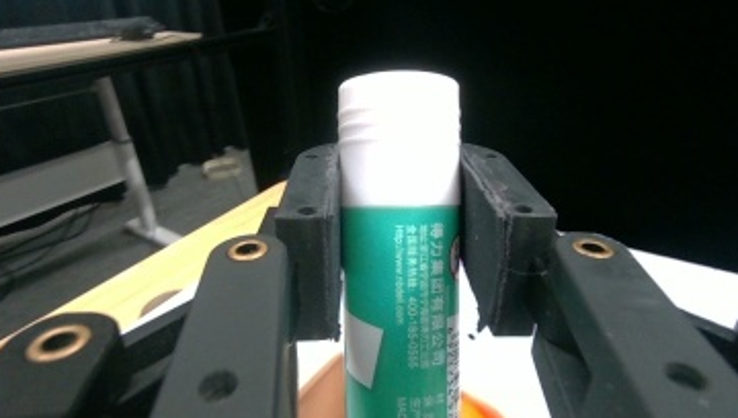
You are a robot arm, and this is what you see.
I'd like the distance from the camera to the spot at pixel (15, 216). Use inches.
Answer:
54
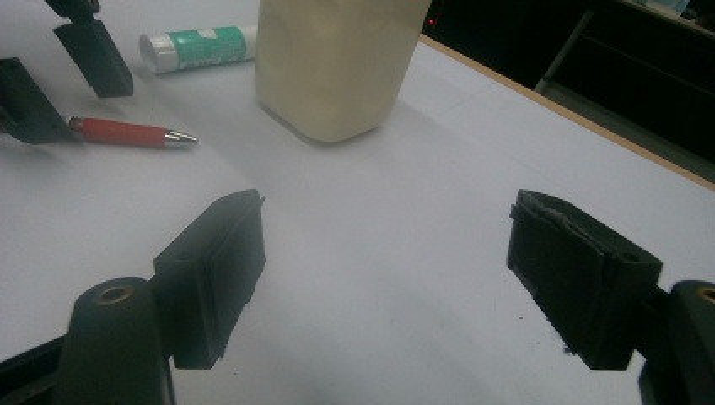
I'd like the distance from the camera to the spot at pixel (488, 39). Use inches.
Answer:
61
